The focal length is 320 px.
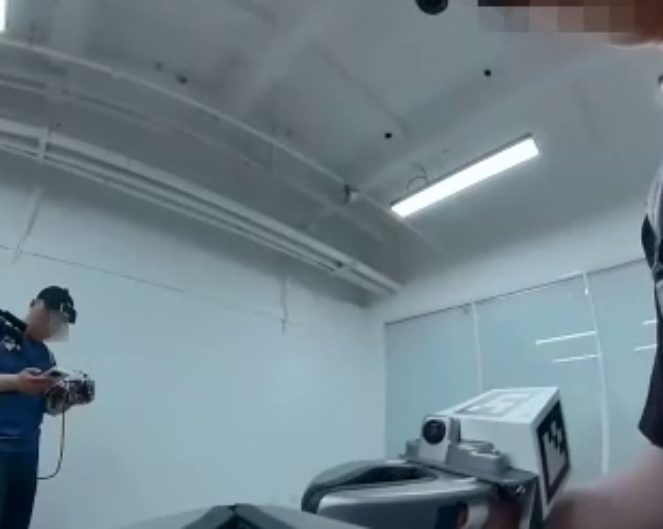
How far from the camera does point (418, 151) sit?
326.7 centimetres

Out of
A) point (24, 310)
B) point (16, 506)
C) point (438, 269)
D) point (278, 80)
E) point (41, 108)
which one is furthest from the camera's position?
point (438, 269)

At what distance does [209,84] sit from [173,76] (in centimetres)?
30.9

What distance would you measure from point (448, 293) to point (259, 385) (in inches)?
86.95

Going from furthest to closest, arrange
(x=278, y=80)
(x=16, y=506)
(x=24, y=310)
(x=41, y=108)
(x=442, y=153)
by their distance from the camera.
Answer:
(x=442, y=153), (x=278, y=80), (x=41, y=108), (x=24, y=310), (x=16, y=506)

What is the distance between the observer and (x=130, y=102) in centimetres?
238.0

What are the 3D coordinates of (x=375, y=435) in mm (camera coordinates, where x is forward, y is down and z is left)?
(3647, 1983, -618)

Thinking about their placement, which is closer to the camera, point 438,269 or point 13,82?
point 13,82

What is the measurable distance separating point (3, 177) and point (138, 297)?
59.47 inches

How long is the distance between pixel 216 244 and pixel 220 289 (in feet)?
1.52

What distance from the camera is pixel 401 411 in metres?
3.40

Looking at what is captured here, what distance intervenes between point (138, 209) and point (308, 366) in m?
2.25

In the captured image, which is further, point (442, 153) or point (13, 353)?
point (442, 153)

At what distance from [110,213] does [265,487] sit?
2782 mm

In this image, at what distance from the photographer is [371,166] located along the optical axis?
352.4cm

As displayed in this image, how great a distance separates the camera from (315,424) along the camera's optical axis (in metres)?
3.06

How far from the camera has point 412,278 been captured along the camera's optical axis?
13.179 ft

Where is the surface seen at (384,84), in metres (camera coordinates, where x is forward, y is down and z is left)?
(2.814, -1.502, -0.490)

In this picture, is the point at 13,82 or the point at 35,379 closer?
the point at 35,379

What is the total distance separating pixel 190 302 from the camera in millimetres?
2589

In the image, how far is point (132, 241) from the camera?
2.40 metres

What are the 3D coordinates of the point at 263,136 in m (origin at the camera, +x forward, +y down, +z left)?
(2.401, -0.950, 0.452)

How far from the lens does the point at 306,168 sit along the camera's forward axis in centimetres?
343.4
